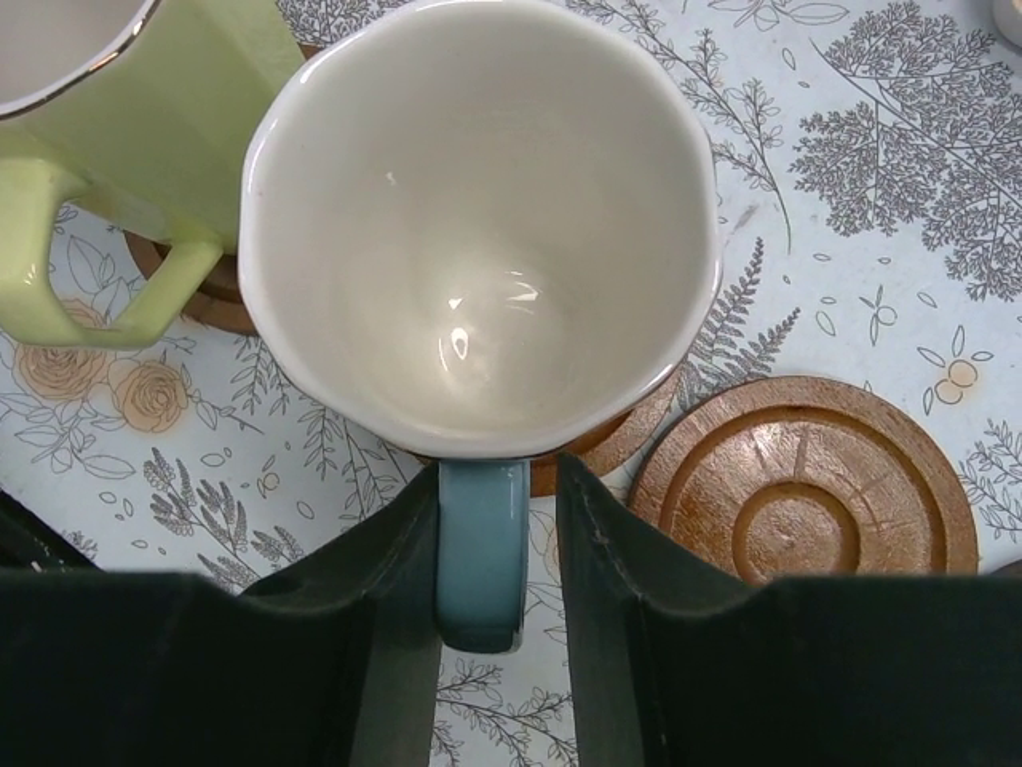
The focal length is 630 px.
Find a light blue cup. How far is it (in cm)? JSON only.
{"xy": [481, 259], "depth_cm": 15.1}
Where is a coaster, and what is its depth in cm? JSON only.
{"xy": [792, 475], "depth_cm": 20.5}
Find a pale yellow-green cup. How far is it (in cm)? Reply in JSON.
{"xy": [136, 99], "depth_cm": 12.4}
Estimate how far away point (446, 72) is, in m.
0.12
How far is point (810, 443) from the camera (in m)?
0.21
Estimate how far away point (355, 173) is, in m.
0.12
